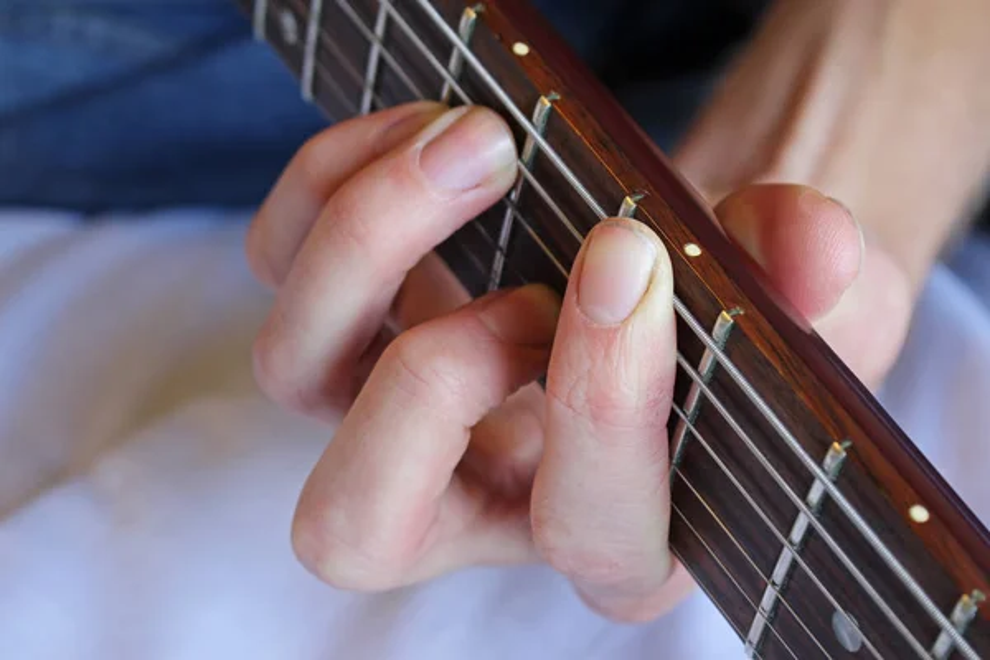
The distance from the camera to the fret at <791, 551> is 272 mm.
